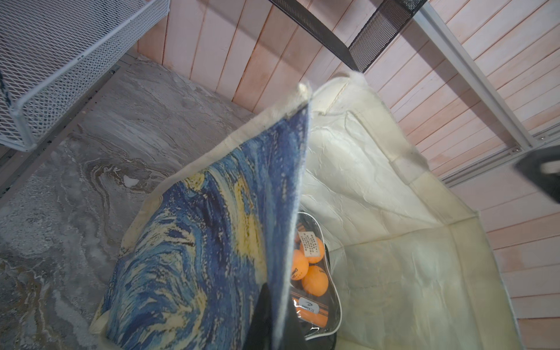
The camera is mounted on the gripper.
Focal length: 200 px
Of the surface at [262, 334] and the surface at [400, 89], the one in front from the camera's view is the surface at [262, 334].
The range from the camera to the surface at [498, 227] is 26 inches.
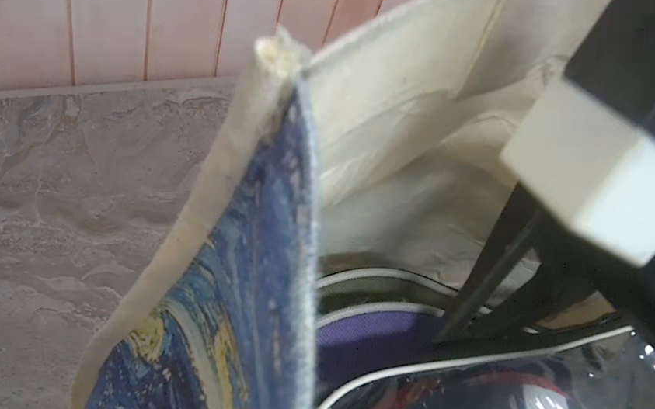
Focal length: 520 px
Of the surface at [72, 95] and the surface at [576, 145], the one in front from the camera's view is the surface at [576, 145].
The range from the camera to the surface at [179, 3] is 20 inches.
